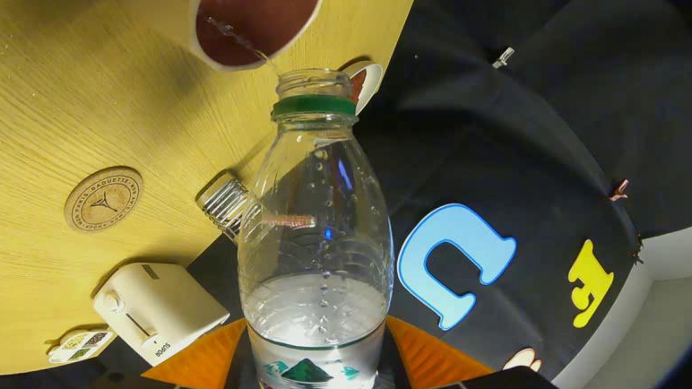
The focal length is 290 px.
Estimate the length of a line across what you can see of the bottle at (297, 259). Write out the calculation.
Real size ≈ 5.7 cm
Edges: (239, 265), (391, 252)
Apparent size = √((391 - 239)² + (265 - 252)²) = 153 px
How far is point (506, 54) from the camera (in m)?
0.665
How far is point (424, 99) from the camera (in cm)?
80.9
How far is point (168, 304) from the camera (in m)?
0.344
